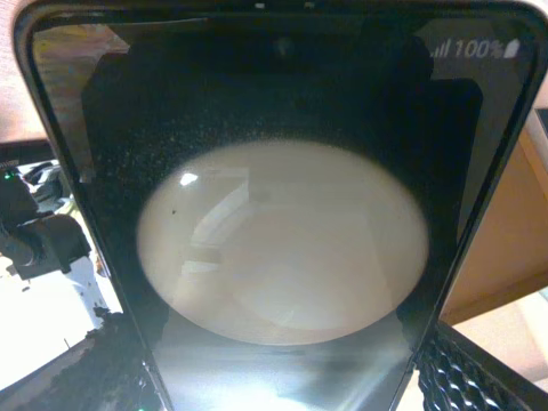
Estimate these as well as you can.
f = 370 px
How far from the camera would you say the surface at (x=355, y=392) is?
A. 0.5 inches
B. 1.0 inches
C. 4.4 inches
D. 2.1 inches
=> C
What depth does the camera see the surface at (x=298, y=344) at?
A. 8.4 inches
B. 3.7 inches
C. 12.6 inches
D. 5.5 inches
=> B
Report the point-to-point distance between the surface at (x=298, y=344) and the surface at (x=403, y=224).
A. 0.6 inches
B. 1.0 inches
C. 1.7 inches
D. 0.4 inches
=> C
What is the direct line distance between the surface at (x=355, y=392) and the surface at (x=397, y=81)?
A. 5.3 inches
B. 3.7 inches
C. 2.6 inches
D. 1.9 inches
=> B
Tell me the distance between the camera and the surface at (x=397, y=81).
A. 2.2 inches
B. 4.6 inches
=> A
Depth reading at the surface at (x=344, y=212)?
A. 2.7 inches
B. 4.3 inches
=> A
